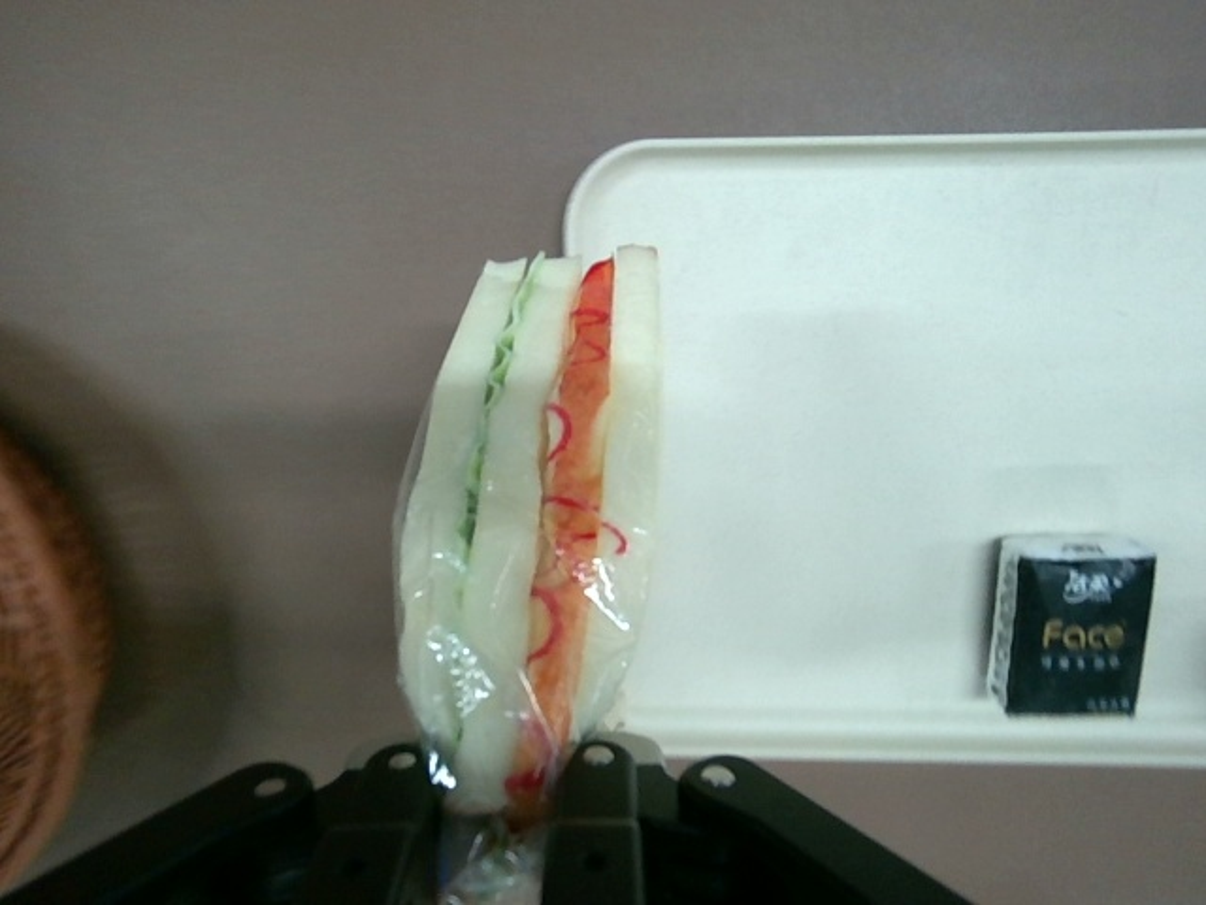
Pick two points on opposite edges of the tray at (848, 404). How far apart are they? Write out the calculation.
Physical span ≈ 27.7 cm
Opposite edges: (884, 138), (884, 762)
Apparent span = 762 - 138 = 624 px
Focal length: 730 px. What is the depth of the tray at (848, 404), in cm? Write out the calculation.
Distance from the camera = focal length * physical span / apparent span = 730 * 27.7 / 624 = 32.4 cm
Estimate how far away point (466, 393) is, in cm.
14.2
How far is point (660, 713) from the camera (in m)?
0.35
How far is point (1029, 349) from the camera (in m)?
0.30
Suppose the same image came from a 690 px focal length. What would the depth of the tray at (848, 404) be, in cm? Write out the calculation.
Distance from the camera = focal length * physical span / apparent span = 690 * 27.7 / 624 = 30.6 cm
